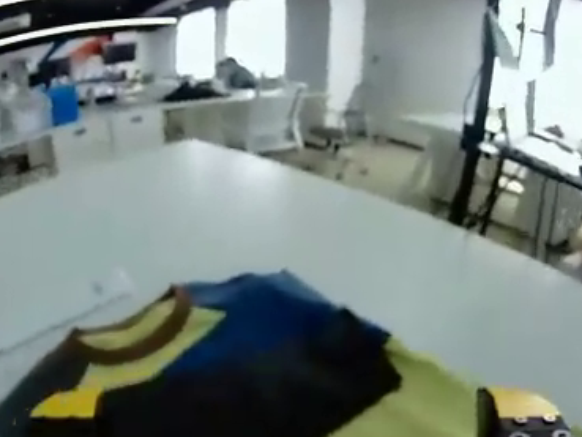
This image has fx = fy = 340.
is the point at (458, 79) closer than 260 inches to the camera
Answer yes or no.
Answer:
Yes.
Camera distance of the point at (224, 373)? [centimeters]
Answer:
About 23.5 centimeters.
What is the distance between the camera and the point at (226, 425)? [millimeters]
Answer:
About 193 millimeters.
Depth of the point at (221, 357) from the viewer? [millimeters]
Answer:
About 250 millimeters.
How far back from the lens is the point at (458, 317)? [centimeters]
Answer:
About 30.5 centimeters.
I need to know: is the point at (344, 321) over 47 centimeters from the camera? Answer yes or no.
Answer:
No.
